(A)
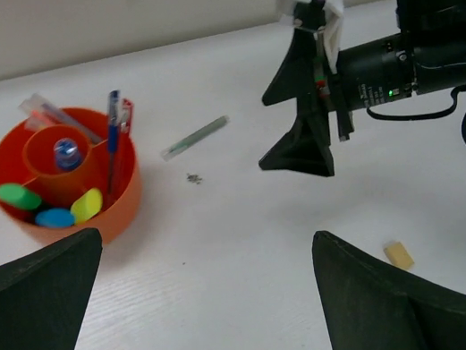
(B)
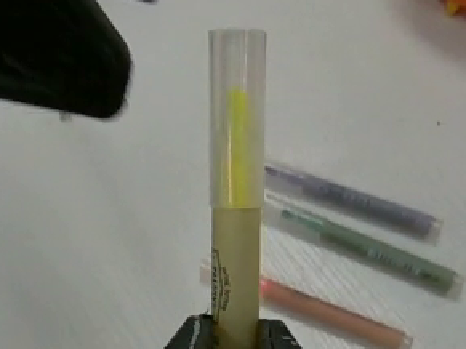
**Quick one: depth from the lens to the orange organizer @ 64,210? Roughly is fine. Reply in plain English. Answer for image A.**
Roughly 31 cm from the viewpoint.

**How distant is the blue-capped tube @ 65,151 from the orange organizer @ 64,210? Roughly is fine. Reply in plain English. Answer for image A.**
Straight line: 5 cm.

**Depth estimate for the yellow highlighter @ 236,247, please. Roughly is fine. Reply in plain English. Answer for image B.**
About 14 cm.

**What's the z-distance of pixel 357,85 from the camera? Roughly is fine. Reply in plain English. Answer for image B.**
About 42 cm from the camera.

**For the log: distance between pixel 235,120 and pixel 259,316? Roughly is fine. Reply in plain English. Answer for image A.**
They're about 28 cm apart.

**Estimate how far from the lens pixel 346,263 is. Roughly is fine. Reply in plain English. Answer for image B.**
34 cm, roughly.

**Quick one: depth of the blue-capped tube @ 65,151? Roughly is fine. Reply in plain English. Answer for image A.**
Maybe 31 cm.

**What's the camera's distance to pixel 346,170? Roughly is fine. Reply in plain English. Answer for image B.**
Estimated at 38 cm.

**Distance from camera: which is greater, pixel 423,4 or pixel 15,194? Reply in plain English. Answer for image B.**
Pixel 423,4 is the farther one.

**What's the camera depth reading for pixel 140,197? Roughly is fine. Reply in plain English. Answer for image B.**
Somewhere near 38 cm.

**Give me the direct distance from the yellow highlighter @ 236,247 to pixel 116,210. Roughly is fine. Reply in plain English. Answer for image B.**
Best guess: 25 cm.

